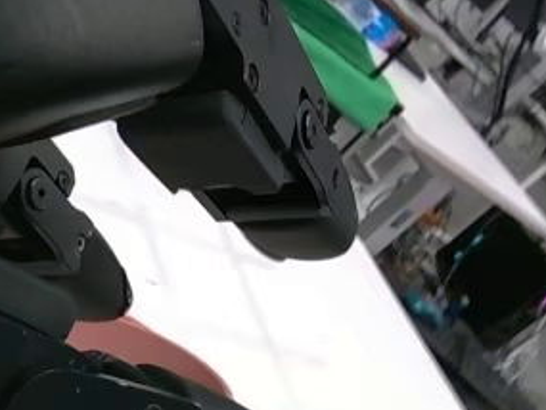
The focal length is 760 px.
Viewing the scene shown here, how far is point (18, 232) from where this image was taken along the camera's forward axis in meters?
0.139

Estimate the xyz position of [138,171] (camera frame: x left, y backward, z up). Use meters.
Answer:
(0.108, -0.609, 0.026)

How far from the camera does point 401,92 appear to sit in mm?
1389

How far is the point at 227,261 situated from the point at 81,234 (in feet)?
1.472

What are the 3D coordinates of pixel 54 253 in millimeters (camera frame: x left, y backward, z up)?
(43, -145, -10)

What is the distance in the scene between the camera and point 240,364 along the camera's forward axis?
0.504 metres

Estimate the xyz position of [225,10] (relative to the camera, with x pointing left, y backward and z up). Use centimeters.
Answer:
(0.7, -11.0, 2.7)

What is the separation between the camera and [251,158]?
0.123 meters

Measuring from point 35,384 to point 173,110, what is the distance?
45 mm

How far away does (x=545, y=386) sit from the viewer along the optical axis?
3.028 m

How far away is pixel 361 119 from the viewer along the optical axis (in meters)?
1.090

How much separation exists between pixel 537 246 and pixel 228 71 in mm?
2759

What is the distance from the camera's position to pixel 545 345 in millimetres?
3380

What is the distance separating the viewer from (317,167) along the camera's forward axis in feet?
0.446

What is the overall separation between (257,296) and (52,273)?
454mm

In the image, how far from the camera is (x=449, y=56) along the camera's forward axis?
3.001 metres
